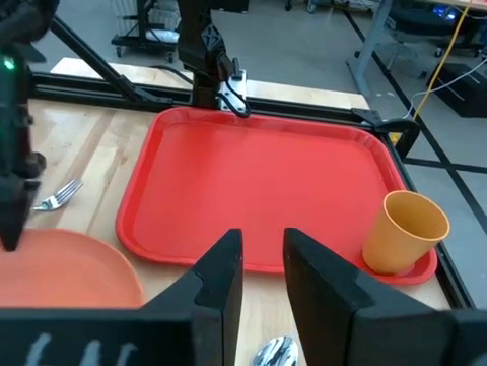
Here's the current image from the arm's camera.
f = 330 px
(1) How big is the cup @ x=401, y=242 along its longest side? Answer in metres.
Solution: 0.106m
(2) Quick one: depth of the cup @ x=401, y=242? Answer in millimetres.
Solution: 380mm
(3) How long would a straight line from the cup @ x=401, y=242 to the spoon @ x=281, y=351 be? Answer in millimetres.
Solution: 185mm
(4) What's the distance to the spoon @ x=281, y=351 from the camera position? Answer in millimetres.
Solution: 339mm
